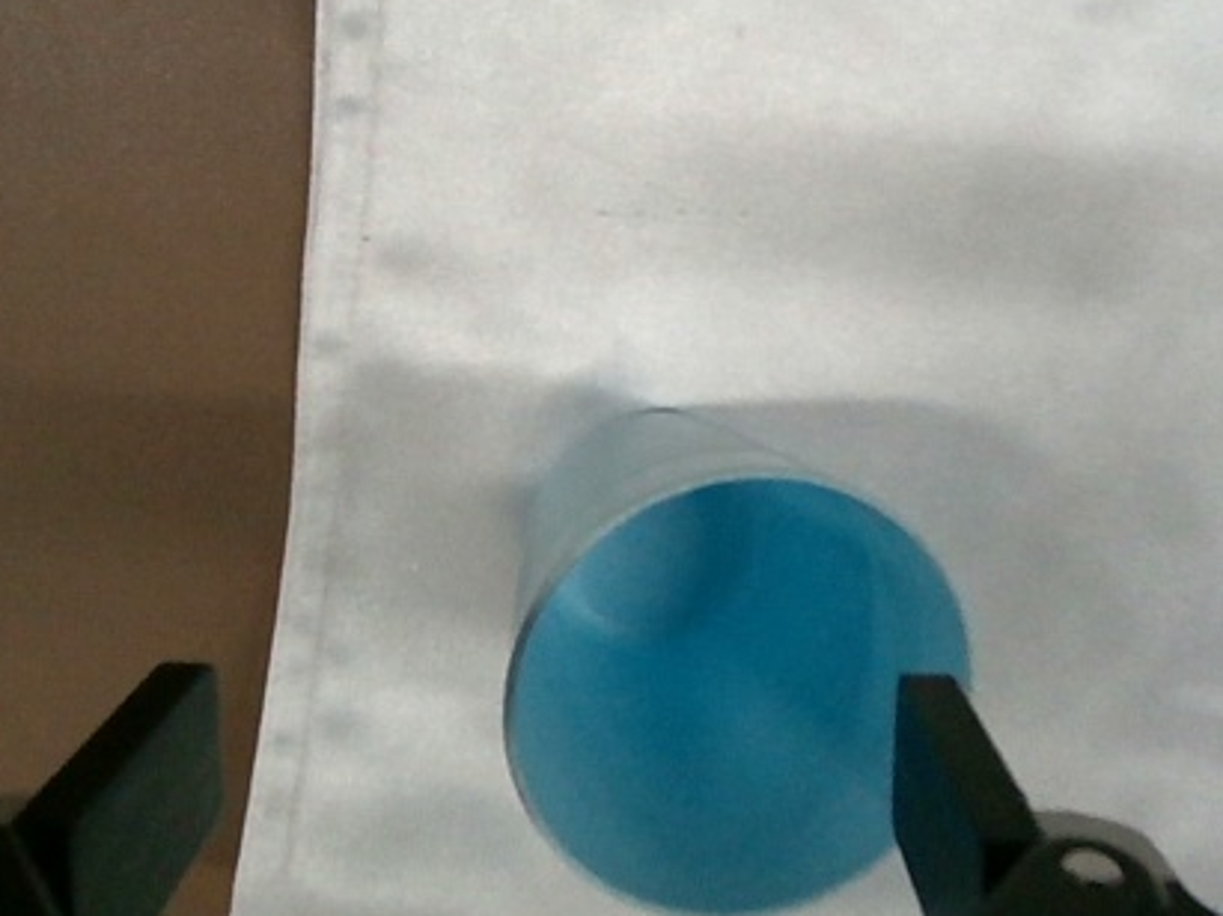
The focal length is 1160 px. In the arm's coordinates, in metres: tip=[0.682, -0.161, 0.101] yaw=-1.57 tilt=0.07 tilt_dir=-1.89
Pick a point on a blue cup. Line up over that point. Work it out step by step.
Blue cup: at (730, 617)
Going straight down, the gripper lands at: (556, 559)
Error right in the picture ≈ 0.039 m
Error up in the picture ≈ -0.024 m
Picture right, in the arm's axes = (cos(yaw), sin(yaw)) = (cos(-1.57), sin(-1.57)) = (0.001, -1.000)
Picture up, in the arm's axes = (-sin(yaw), cos(yaw)) = (1.000, 0.001)
Move = error right * picture right + error up * picture up = 0.039 * (0.001, -1.000) + (-0.024) * (1.000, 0.001) = (-0.024, -0.039) m
Target = tip + move = (0.682, -0.161) + (-0.024, -0.039) = (0.658, -0.200) m
Length of the move = sqrt((-0.024)^2 + (-0.039)^2) = 0.046 m
Lined up before moving (within 0.02 m)? 0.046 >= 0.02, so no
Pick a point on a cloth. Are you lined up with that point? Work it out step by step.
Cloth: at (950, 25)
Going straight down, the gripper lands at: (556, 559)
Error right in the picture ≈ 0.089 m
Error up in the picture ≈ 0.108 m
Picture right, in the arm's axes = (cos(yaw), sin(yaw)) = (cos(-1.57), sin(-1.57)) = (0.001, -1.000)
Picture up, in the arm's axes = (-sin(yaw), cos(yaw)) = (1.000, 0.001)
Move = error right * picture right + error up * picture up = 0.089 * (0.001, -1.000) + 0.108 * (1.000, 0.001) = (0.108, -0.089) m
Target = tip + move = (0.682, -0.161) + (0.108, -0.089) = (0.790, -0.250) m
Length of the move = sqrt(0.108^2 + (-0.089)^2) = 0.140 m
Lined up (within 0.02 m)? 0.140 >= 0.02, so no
